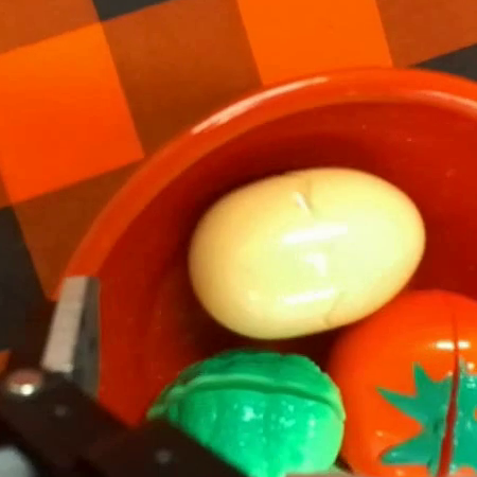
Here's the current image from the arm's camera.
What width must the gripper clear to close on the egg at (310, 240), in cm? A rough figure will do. 4 cm
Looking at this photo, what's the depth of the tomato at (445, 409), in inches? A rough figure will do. 8 in
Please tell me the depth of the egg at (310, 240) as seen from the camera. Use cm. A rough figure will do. 20 cm
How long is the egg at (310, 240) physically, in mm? 64 mm
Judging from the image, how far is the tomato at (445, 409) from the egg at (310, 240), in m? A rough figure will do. 0.06 m
